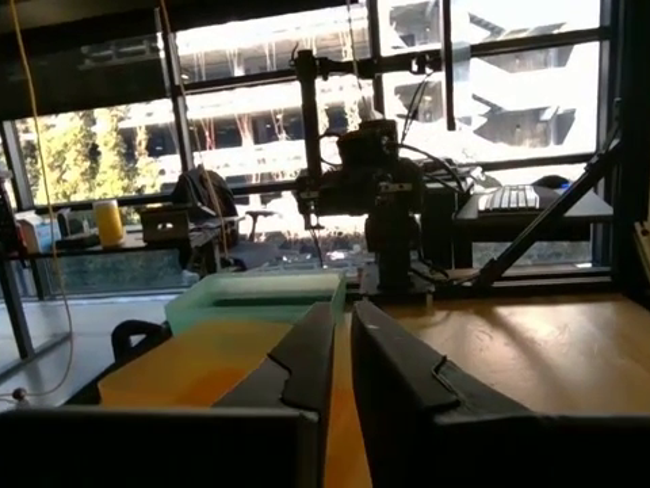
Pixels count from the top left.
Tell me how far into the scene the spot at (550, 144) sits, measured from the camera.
9.7 feet.
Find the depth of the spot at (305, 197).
2.1 feet.
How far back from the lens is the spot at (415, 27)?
9.7 feet.
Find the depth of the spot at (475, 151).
9.9 feet.
